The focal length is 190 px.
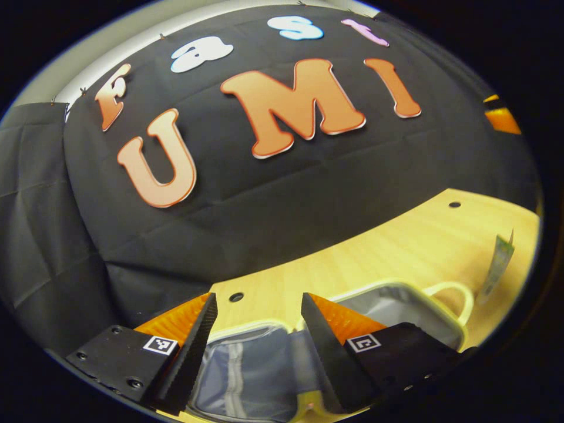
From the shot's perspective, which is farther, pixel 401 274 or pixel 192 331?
pixel 401 274

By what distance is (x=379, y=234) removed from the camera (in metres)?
0.606

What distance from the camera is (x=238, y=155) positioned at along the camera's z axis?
0.519 meters

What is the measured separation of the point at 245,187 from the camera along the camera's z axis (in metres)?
0.558

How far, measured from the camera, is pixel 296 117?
0.480 meters

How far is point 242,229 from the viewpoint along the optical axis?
24.00 inches

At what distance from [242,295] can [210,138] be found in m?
0.579

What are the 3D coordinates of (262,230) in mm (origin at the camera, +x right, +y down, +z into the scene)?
(-62, 72, 615)

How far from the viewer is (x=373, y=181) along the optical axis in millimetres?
580

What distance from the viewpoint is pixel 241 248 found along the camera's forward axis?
0.638 metres

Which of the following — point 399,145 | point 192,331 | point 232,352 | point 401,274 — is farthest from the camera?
point 399,145

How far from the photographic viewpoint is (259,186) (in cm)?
55.8

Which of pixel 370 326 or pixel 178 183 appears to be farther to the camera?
pixel 178 183

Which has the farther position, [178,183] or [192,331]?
[178,183]

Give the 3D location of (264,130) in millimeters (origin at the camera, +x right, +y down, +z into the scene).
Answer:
(-43, -263, 493)

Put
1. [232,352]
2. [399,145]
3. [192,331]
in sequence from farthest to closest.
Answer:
[399,145] > [232,352] > [192,331]

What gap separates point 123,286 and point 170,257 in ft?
1.003

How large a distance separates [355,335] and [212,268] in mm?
679

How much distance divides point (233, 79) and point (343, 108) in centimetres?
35.0

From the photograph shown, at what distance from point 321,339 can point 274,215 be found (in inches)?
20.42

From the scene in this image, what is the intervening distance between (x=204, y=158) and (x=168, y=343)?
555 mm

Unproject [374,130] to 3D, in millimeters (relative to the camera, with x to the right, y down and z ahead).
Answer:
(316, -303, 517)

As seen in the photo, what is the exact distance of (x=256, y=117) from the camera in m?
0.476
